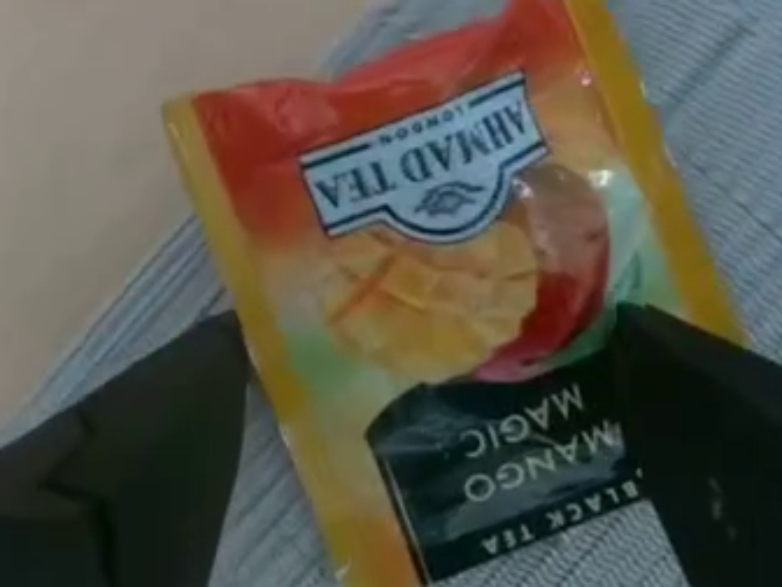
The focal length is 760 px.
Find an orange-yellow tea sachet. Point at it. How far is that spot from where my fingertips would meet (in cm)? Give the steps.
Where the fingertips would meet: pixel (423, 328), depth ≈ 11.0 cm
Orange-yellow tea sachet: pixel (441, 234), depth ≈ 9.2 cm
Ahead = object depth - fingertip depth = 9.2 - 11.0 = -1.8 cm
Right of the fingertips ≈ 0.1 cm
Down from the fingertips ≈ -1.4 cm
Total distance = √(ahead² + right² + down²) = √((-1.8)² + 0.1² + (-1.4)²) = 2.3 cm
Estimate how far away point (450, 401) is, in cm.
9.2
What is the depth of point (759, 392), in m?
0.075
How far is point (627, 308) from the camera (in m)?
0.099
